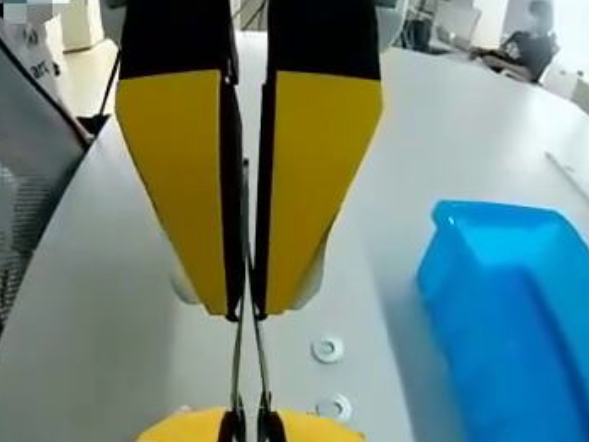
Input: Give me the depth of the spot at (29,353). Answer in a sentence.
Output: Looking through the camera, the spot at (29,353) is about 138 mm away.
Input: Could you work out the distance between the spot at (290,212) and the spot at (143,407)? Answer in a sentence.
Output: The spot at (143,407) lies at a distance from the spot at (290,212) of about 126 mm.
Input: Distance of the spot at (545,309) relative to the spot at (461,105)? Answer in a sentence.
Output: The distance from the spot at (461,105) to the spot at (545,309) is 381 mm.
Input: What's the length of the vector from the spot at (227,337) to the spot at (364,232)? Answer in a sentence.
Output: The spot at (364,232) lies at a distance from the spot at (227,337) of about 118 mm.
Input: camera to the spot at (290,212) distance pls
Answer in a sentence.
Output: In this image, the depth of the spot at (290,212) is roughly 64 mm.
Input: Camera-to-spot at (364,232) range? Answer in a sentence.
Output: The distance between the lens and the spot at (364,232) is 239 mm.
